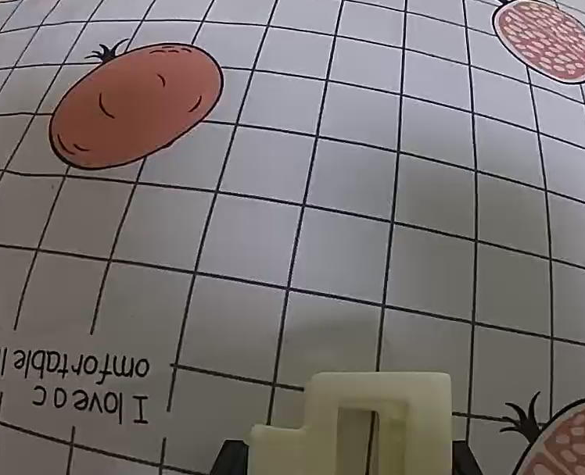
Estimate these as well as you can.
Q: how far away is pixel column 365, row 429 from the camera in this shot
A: 12.3 cm
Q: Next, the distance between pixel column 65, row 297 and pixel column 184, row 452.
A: 6.3 cm
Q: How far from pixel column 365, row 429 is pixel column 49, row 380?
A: 9.7 cm
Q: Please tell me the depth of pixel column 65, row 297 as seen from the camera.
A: 14.3 cm
